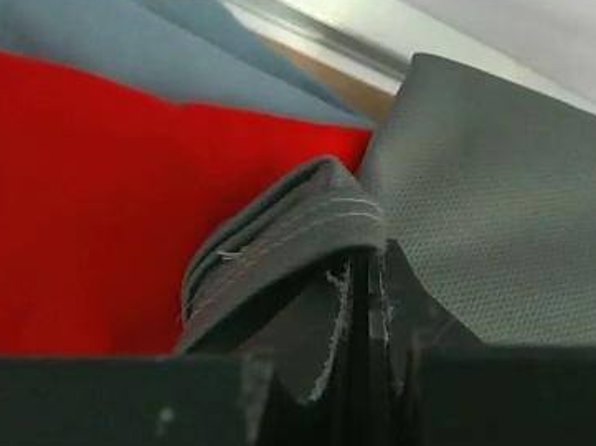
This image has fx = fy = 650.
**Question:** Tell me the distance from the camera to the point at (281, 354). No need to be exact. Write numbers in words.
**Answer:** Eight centimetres

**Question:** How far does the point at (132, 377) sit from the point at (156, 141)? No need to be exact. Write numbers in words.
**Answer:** Twelve centimetres

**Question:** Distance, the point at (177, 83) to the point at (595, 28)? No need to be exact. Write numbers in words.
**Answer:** Fourteen centimetres

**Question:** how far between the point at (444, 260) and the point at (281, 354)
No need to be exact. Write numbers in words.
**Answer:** Nine centimetres

